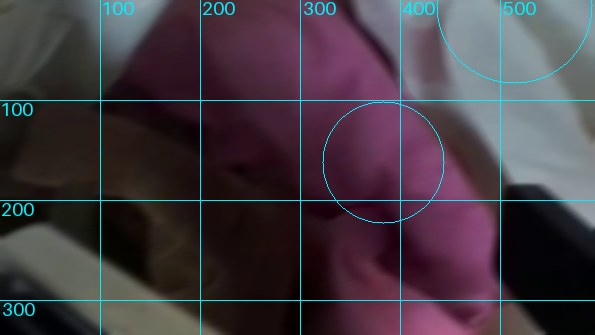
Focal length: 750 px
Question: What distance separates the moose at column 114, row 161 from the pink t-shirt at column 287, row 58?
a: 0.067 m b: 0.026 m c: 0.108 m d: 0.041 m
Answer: a

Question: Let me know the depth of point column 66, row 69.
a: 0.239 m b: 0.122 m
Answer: a

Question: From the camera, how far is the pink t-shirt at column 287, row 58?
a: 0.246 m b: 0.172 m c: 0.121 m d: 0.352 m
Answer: a

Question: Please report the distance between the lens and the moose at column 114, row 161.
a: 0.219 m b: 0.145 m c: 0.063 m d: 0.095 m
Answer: a

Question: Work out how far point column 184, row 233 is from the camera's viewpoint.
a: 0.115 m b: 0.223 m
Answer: b

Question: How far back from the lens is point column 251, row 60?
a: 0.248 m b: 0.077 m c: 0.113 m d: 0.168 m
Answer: a

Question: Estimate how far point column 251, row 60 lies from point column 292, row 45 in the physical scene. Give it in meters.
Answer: 0.014 m

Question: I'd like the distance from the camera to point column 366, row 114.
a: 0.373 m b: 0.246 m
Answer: b

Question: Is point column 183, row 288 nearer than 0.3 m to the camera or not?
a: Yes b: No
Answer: a

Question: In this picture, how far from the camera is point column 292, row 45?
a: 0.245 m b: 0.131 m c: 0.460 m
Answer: a

